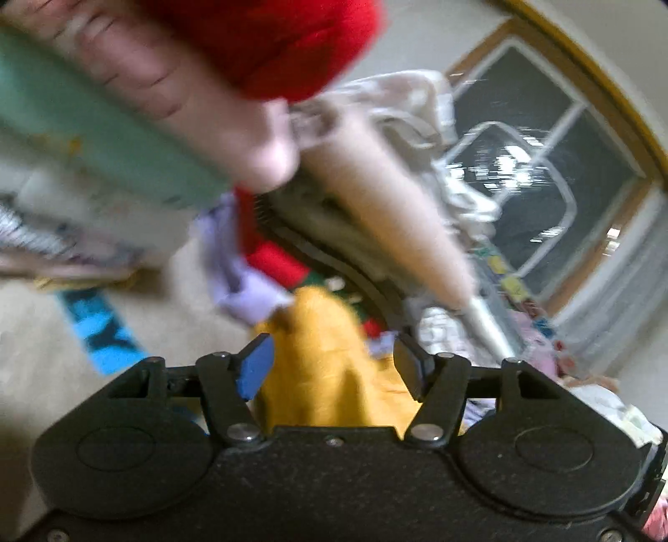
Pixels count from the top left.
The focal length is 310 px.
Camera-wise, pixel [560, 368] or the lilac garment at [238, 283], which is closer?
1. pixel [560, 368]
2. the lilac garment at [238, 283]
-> 2
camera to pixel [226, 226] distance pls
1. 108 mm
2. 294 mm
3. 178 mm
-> 2
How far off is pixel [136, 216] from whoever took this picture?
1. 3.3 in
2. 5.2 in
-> 2
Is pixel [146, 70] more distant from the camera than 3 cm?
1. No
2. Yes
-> 2
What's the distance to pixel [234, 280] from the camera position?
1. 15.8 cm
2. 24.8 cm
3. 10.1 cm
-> 2
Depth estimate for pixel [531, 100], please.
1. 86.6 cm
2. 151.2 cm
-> 2
